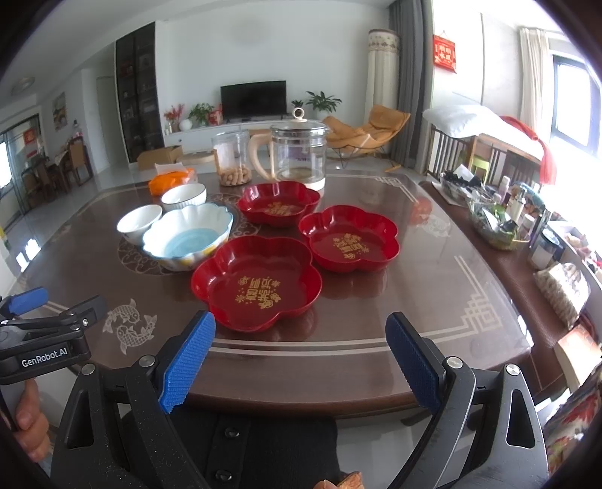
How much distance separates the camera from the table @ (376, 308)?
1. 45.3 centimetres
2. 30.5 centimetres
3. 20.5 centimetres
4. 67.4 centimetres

2. 30.5 centimetres

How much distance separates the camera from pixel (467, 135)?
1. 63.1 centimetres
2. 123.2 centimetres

2. 123.2 centimetres

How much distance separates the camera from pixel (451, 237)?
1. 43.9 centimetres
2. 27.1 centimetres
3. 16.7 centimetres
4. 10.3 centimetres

1. 43.9 centimetres

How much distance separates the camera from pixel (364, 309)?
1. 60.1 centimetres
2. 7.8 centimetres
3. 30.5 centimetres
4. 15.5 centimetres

3. 30.5 centimetres

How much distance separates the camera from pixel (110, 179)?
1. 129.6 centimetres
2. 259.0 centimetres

2. 259.0 centimetres

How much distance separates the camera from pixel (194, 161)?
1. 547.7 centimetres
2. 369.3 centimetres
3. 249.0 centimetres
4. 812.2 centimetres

3. 249.0 centimetres

